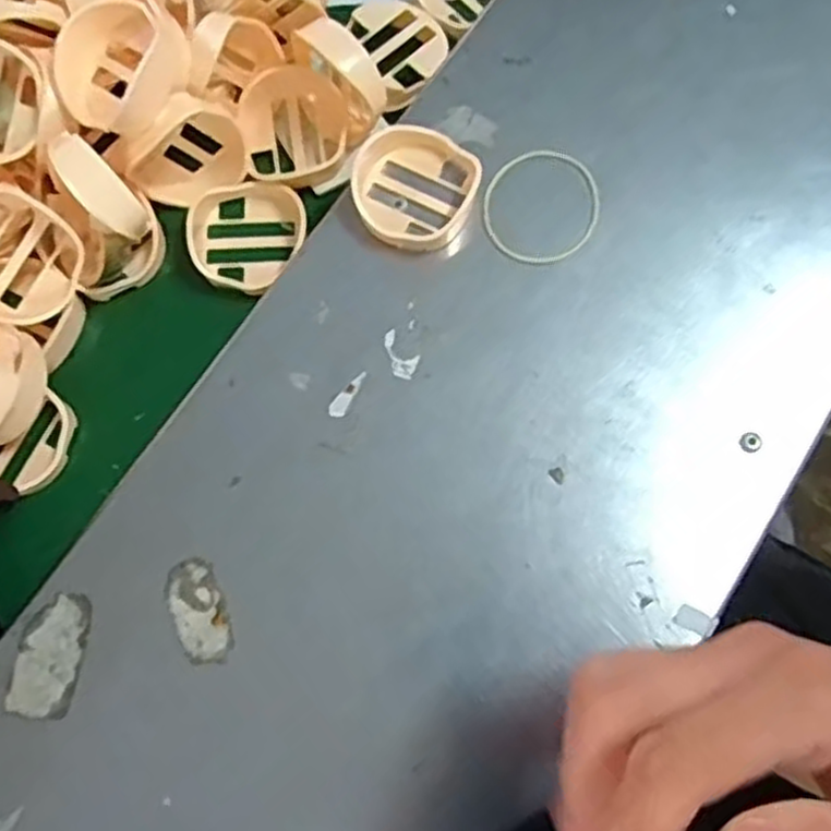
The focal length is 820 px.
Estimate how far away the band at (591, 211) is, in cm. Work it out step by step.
Edges: (480, 206), (600, 206)
True span ~ 5.5 cm
Span in pixels = 600 - 480 = 120 px
Depth = focal length * true span / span in pixels = 820 * 5.5 / 120 = 37.6 cm
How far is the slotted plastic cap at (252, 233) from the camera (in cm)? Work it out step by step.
Edges: (185, 235), (306, 235)
True span ~ 5.9 cm
Span in pixels = 306 - 185 = 121 px
Depth = focal length * true span / span in pixels = 820 * 5.9 / 121 = 40.0 cm
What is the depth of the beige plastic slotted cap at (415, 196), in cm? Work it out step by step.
Edges: (350, 183), (480, 183)
True span ~ 6.0 cm
Span in pixels = 480 - 350 = 130 px
Depth = focal length * true span / span in pixels = 820 * 6.0 / 130 = 37.8 cm
